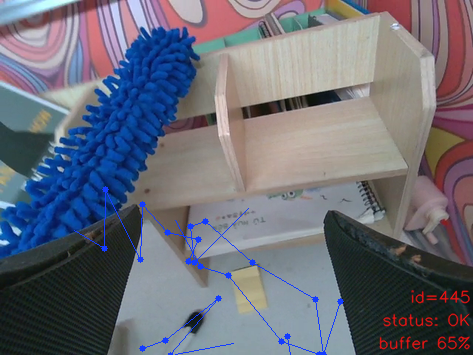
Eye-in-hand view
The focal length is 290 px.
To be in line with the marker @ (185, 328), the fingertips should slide 8 cm left.
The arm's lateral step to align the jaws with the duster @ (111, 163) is 10 cm left.
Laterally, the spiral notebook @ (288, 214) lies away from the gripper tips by 8 cm right.
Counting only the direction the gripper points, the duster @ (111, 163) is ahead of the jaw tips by 9 cm.
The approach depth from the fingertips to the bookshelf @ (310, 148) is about 19 cm.
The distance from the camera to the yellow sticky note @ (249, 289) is 52 cm.
